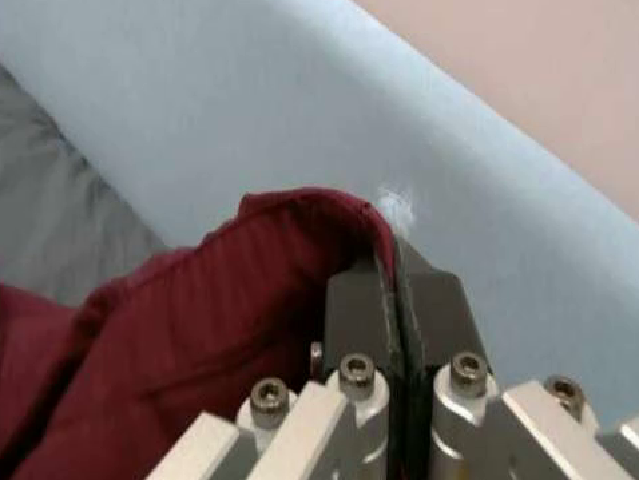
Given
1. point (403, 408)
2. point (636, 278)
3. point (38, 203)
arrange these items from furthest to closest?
point (38, 203)
point (636, 278)
point (403, 408)

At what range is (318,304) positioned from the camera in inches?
5.98

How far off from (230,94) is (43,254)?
0.301 meters

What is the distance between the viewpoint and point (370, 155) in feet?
1.831

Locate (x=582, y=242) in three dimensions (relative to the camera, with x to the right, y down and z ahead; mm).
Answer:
(293, 2, 466)

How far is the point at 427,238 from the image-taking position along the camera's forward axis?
1.774 feet

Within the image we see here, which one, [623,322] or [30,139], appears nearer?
[623,322]

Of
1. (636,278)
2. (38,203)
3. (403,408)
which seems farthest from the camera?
(38,203)

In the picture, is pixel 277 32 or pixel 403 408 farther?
pixel 277 32

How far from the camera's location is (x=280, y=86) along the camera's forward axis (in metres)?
0.603

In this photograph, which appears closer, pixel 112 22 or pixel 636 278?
pixel 636 278

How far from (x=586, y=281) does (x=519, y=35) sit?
0.259m

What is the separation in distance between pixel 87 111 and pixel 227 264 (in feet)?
2.489

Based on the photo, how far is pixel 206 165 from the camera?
0.686 m

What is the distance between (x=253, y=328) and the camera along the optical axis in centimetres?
15.3

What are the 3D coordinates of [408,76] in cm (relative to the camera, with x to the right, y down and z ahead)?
(11.3, -15.4, 54.7)

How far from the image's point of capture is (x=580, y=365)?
476mm

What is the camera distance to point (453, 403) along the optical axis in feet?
0.270

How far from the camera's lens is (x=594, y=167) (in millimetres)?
551

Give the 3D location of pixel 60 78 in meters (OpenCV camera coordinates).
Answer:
(-0.462, -0.217, 0.807)

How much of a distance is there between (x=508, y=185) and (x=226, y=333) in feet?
1.414

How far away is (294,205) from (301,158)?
1.550 ft

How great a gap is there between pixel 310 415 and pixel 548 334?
0.498 meters
